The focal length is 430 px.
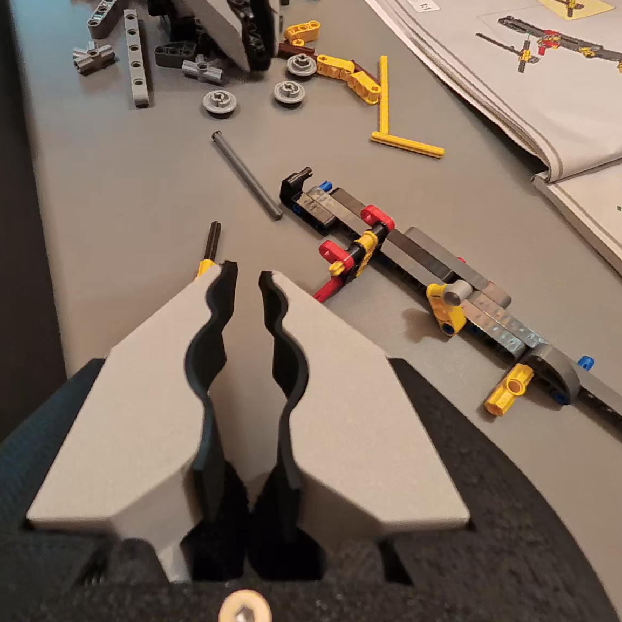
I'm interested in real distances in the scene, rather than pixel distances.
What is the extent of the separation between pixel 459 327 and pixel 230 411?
0.101m

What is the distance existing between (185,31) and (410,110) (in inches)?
5.65

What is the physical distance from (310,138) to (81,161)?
12.2 centimetres

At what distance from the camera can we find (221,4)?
0.737ft

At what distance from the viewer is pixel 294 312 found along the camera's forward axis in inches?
4.41

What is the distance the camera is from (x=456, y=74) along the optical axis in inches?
11.05

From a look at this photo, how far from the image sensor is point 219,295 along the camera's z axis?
0.387 feet

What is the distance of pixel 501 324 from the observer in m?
0.194

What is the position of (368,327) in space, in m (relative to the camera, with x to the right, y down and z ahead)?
(0.023, 0.008, 0.192)

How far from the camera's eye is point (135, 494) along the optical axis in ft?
0.207

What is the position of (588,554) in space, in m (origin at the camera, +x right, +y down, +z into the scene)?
(0.093, 0.084, 0.161)

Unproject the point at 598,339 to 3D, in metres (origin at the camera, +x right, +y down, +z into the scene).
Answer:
(0.122, 0.013, 0.207)

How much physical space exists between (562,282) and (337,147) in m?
0.129

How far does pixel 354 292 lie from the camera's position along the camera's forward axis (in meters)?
0.199

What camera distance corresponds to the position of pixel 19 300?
151mm

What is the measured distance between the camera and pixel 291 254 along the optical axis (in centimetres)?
20.3
